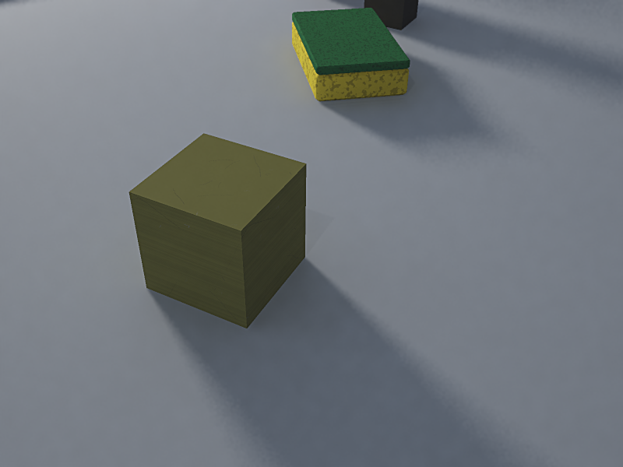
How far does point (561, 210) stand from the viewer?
1.205 feet

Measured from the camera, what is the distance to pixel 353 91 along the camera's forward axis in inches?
18.01

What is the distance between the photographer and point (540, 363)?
28.3 centimetres

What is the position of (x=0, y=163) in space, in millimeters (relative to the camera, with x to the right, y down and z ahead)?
(-179, -40, 394)

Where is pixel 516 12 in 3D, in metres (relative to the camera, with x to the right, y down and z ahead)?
(0.178, -0.192, 0.594)

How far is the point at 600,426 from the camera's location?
260 mm

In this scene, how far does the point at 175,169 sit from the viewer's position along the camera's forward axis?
0.967 ft

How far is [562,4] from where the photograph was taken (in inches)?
24.02

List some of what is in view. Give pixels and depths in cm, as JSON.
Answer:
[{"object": "sponge", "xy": [349, 54], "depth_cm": 45.7}]

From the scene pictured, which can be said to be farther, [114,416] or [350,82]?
[350,82]

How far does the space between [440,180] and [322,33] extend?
0.163 meters

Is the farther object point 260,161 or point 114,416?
point 260,161

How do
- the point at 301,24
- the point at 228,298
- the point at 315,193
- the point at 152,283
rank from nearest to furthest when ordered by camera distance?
the point at 228,298, the point at 152,283, the point at 315,193, the point at 301,24

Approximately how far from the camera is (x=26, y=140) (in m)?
0.414

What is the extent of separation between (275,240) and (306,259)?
41mm

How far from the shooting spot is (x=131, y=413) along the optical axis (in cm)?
26.1

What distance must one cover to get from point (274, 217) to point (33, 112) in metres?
0.237

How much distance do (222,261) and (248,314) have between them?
0.029 metres
